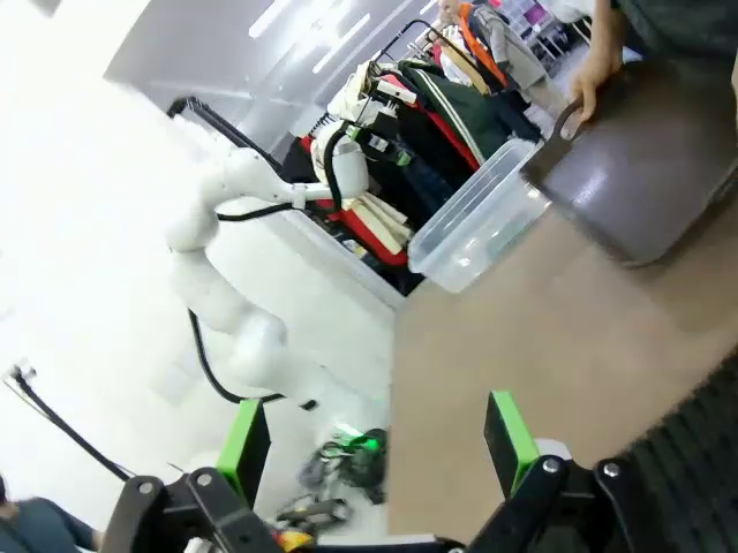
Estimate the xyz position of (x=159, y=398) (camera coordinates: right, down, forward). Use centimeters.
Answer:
(-136.9, 72.8, 241.0)

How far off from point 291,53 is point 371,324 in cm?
335.1

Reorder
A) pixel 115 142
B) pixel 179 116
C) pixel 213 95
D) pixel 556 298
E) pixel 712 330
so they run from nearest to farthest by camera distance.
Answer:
1. pixel 712 330
2. pixel 556 298
3. pixel 115 142
4. pixel 179 116
5. pixel 213 95

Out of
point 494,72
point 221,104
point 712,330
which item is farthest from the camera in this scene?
point 221,104

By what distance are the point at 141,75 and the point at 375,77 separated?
1440 mm

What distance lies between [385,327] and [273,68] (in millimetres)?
3237

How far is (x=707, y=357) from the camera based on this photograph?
253 mm

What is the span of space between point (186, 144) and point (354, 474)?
1815 millimetres

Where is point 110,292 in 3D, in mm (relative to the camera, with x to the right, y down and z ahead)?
(-1557, 35, 2162)

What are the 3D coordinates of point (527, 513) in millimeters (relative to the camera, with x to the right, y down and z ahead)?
(39, 56, 88)

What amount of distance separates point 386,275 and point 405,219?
22.86 inches

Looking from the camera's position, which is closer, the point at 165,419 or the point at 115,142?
the point at 115,142

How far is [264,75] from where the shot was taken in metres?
3.837

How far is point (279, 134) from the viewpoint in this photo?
5900 mm

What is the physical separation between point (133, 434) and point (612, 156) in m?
3.125

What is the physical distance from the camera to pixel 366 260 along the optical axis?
8.484 feet

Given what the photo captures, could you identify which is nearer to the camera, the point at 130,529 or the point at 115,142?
the point at 130,529

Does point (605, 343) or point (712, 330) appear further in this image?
point (605, 343)

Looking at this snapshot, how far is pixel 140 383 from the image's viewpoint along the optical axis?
7.838 ft

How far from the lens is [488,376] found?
525 mm

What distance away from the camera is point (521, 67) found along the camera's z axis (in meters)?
2.797

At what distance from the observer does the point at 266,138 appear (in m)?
5.520

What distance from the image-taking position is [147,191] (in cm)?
191.8
